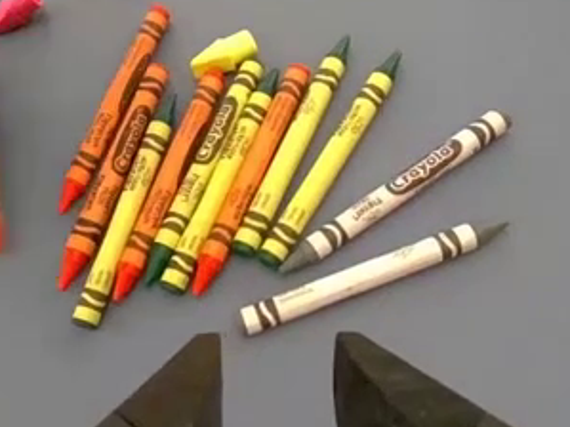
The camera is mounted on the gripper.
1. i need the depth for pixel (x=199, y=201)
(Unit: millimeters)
215 millimeters
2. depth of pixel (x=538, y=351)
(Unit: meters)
0.191 meters
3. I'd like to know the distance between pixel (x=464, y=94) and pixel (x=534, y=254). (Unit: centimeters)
6.2 centimeters
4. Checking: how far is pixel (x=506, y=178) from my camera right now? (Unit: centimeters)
21.4 centimeters
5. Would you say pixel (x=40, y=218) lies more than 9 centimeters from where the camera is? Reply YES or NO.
YES
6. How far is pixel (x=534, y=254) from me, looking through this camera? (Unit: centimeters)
20.3 centimeters
